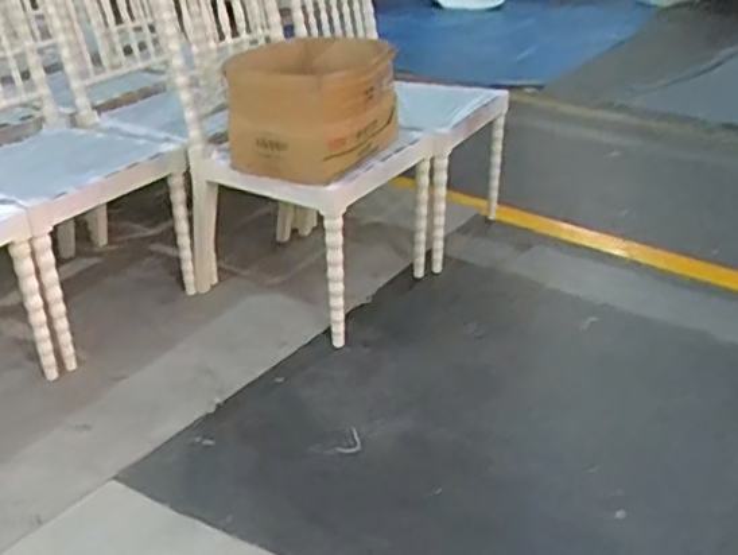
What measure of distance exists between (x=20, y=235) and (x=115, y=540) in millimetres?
675

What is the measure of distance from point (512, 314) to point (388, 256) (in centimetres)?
37.9

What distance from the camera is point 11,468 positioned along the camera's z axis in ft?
5.01

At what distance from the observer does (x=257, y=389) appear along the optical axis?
1.77m

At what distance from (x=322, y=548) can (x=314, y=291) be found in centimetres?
83.3

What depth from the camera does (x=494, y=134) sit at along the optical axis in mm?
2362

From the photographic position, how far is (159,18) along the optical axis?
2342mm

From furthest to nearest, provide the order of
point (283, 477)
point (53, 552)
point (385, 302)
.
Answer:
point (385, 302) → point (283, 477) → point (53, 552)

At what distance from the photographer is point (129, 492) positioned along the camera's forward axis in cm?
147.4

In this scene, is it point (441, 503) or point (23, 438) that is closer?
point (441, 503)

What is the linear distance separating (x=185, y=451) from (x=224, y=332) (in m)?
0.51

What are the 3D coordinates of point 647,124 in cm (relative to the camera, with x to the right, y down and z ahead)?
(77.0, -42.3, 211.9)

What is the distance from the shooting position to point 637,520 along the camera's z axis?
141.1cm

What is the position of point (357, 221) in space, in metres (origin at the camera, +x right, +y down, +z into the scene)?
(-0.037, -0.178, 2.441)

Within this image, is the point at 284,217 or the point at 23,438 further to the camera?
the point at 284,217

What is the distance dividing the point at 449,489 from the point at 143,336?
3.138 feet

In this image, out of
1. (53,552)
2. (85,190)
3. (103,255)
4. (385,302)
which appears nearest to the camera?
(53,552)

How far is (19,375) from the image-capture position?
1778 mm

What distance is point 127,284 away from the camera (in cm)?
210.9

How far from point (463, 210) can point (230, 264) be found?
2.496ft

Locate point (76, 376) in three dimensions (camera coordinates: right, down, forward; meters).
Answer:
(-0.678, 0.229, 1.771)

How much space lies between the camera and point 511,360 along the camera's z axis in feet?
6.79

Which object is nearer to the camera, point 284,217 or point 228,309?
point 228,309
